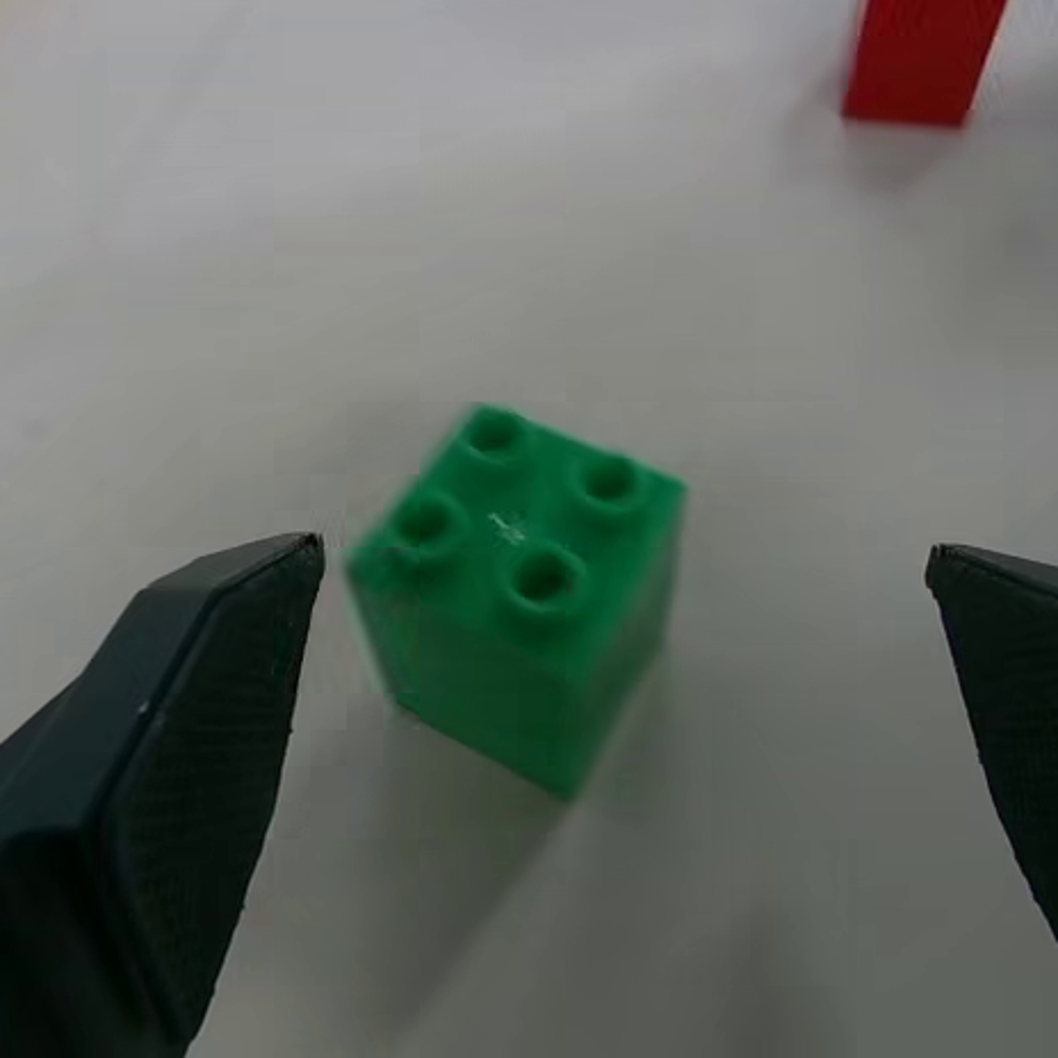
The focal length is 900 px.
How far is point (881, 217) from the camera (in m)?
0.209
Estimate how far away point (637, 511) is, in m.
0.114
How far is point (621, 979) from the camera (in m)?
0.110
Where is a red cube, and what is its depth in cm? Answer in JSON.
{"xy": [933, 14], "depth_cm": 21.1}
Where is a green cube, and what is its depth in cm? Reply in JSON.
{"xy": [511, 584], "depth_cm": 10.7}
